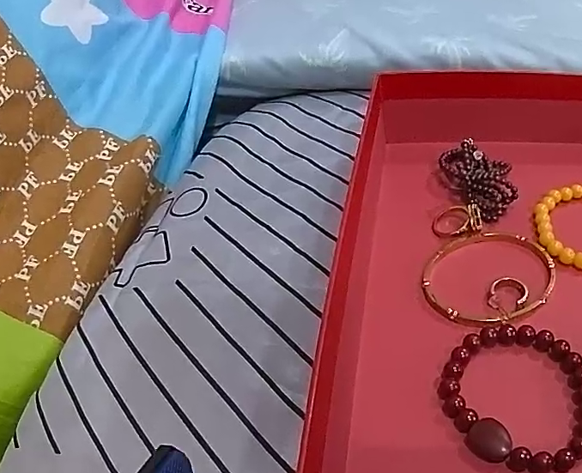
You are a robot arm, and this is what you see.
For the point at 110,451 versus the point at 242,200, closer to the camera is the point at 110,451.
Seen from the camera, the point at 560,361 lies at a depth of 17.9 cm.
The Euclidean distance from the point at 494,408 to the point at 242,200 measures 18.4 cm.
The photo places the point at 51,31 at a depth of 33.5 cm.
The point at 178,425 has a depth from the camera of 19.9 cm.
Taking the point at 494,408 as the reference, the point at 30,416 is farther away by 4.2 cm.
